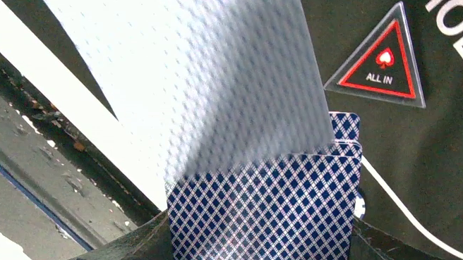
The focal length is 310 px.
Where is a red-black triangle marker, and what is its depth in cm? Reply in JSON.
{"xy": [377, 75], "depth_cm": 21.0}
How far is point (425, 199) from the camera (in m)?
0.242
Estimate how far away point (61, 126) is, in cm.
26.3
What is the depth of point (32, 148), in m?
0.269
